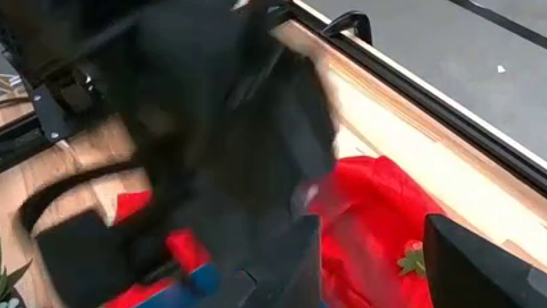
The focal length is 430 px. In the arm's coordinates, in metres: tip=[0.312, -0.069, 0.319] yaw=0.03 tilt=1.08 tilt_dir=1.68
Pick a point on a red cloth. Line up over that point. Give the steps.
Red cloth: pixel (377, 208)
Where the gripper would land: below the picture
Offset right in the picture ≈ -0.008 m
Offset up in the picture ≈ 0.220 m
Picture right, in the arm's axes = (cos(yaw), sin(yaw)) = (cos(0.03), sin(0.03)) = (1.000, 0.030)
Picture up, in the arm's axes = (-sin(yaw), cos(yaw)) = (-0.030, 1.000)
Move = offset right × picture right + offset up × picture up = -0.008 × (1.000, 0.030) + 0.220 × (-0.030, 1.000) = (-0.015, 0.220) m
Goal = tip + move = (0.312, -0.069) + (-0.015, 0.220) = (0.297, 0.151) m
Length of the move = √((-0.015)² + 0.220²) = 0.221 m
Lined up to begin with (within 0.02 m)? 0.221 ≥ 0.02, so no
